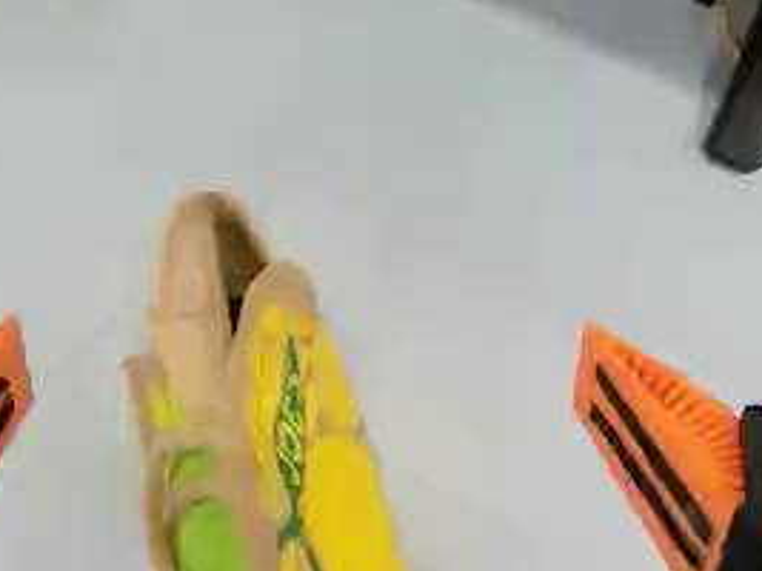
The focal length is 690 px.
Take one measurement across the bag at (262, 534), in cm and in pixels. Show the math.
Physical size ≈ 22.4 cm
Opposite edges: (152, 550), (386, 517)
Size in pixels = √((386 − 152)² + (550 − 517)²) = 236 px
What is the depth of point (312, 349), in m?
0.644
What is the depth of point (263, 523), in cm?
46.0
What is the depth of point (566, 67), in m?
0.882
